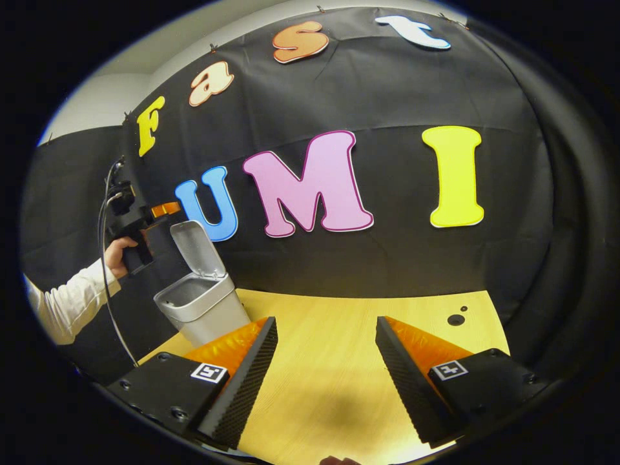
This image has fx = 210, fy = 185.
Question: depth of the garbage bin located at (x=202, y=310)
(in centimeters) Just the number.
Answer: 44.8

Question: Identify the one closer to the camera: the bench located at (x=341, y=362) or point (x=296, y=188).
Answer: bench located at (x=341, y=362)

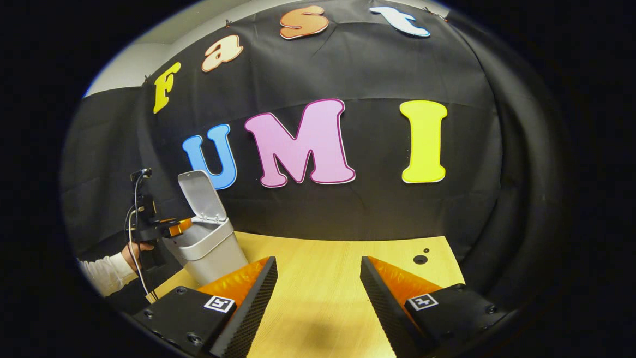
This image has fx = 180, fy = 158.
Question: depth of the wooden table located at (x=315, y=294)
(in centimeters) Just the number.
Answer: 40.9

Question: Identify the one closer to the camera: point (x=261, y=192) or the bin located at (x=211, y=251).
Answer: bin located at (x=211, y=251)

